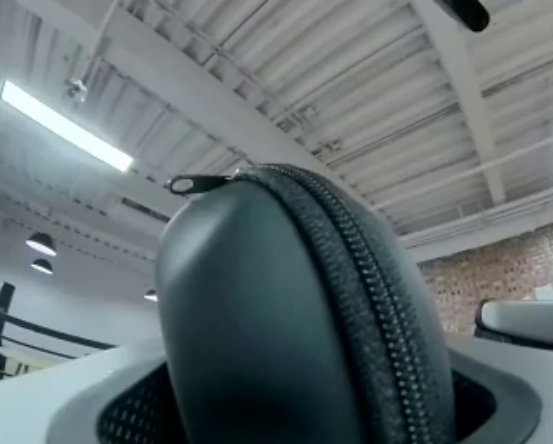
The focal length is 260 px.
Operator: Am I right that the surface at (308,122) is closer to the camera than the surface at (134,258), or not? Return JSON.
Robot: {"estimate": true}
Operator: Tell me the distance from the camera to the surface at (89,305). In feet, please. Return JSON.
Robot: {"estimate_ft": 17.4}
Operator: In three-dimensional space, how far apart are the surface at (305,84) and the surface at (134,258)? In feet, please. Return JSON.
Robot: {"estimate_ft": 19.4}
